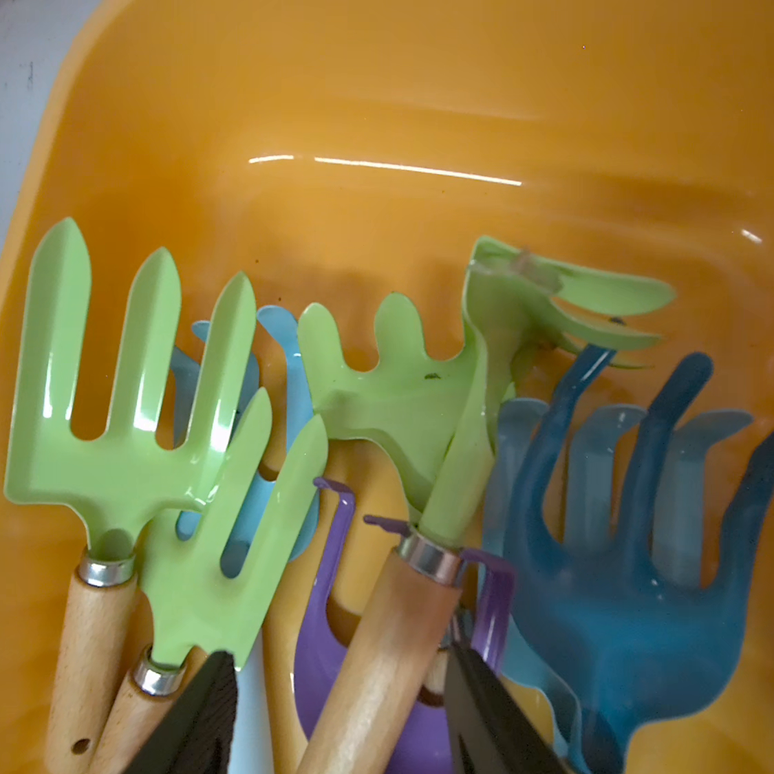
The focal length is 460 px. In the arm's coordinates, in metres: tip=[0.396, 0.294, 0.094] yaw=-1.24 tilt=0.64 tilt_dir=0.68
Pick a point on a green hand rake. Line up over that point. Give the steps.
Green hand rake: at (453, 457)
Spot straight below the gripper: (382, 624)
Offset right in the picture ≈ 0.020 m
Offset up in the picture ≈ 0.044 m
Picture right, in the arm's axes = (cos(yaw), sin(yaw)) = (cos(-1.24), sin(-1.24)) = (0.325, -0.946)
Picture up, in the arm's axes = (-sin(yaw), cos(yaw)) = (0.946, 0.325)
Move = offset right · picture right + offset up · picture up = 0.020 · (0.325, -0.946) + 0.044 · (0.946, 0.325) = (0.048, -0.005) m
New position = tip + move = (0.396, 0.294) + (0.048, -0.005) = (0.444, 0.289) m
Length of the move = √(0.048² + (-0.005)²) = 0.048 m
Already lined up (within 0.02 m)? 0.048 ≥ 0.02, so no
